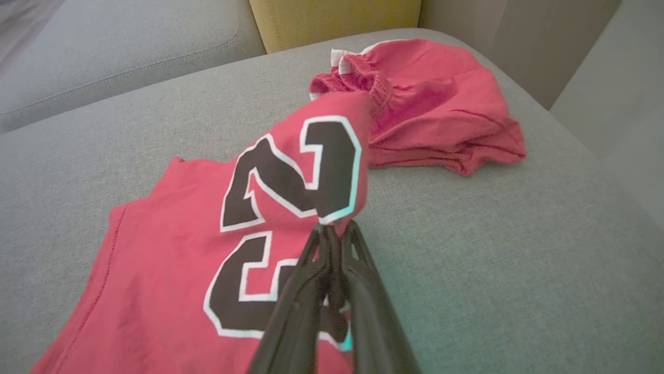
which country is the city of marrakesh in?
marrakesh is in morocco.
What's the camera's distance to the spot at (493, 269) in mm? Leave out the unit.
177
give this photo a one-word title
laundry
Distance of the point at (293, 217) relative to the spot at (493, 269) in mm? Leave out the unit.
153
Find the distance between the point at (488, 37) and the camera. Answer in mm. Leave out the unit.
378
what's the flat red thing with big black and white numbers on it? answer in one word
jersey
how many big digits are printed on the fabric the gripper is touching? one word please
two
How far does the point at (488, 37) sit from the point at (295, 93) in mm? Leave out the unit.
319
